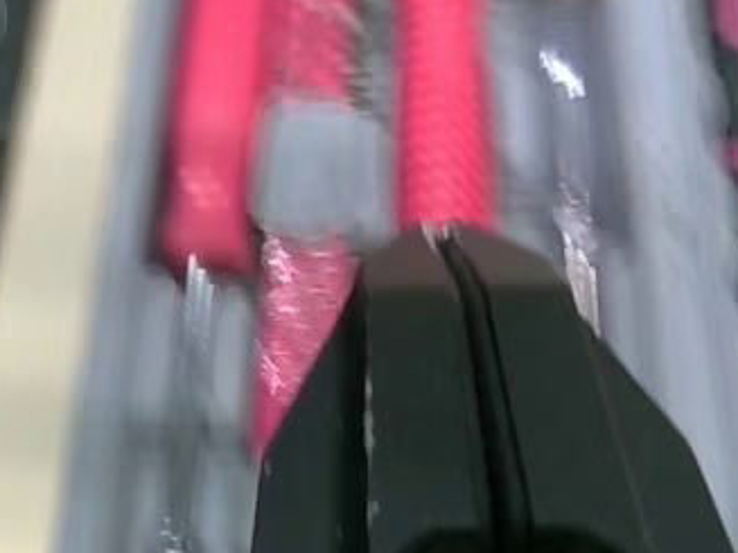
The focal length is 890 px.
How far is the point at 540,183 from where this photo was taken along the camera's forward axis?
0.207 m

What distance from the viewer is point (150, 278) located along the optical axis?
19.9 cm

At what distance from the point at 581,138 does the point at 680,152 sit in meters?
0.023

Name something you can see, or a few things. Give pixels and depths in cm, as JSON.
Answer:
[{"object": "pink handles", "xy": [441, 120], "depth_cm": 20.2}]

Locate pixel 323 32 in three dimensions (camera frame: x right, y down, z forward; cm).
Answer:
(-1.2, -6.1, 21.8)

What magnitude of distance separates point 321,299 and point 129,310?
0.042 m

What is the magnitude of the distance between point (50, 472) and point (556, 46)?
0.154 m

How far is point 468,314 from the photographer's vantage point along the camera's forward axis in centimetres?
7.3

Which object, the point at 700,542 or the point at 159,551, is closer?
the point at 700,542

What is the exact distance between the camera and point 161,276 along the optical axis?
0.200 m

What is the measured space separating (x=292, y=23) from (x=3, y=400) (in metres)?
0.111

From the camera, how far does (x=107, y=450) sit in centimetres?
18.4

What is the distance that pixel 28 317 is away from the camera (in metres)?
0.203

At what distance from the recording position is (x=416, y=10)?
0.696 ft

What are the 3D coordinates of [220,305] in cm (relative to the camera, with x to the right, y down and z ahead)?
(-3.3, 0.6, 19.6)

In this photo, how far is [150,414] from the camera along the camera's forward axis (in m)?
0.189

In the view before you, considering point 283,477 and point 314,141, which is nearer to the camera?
point 283,477

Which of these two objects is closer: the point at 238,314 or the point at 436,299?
the point at 436,299
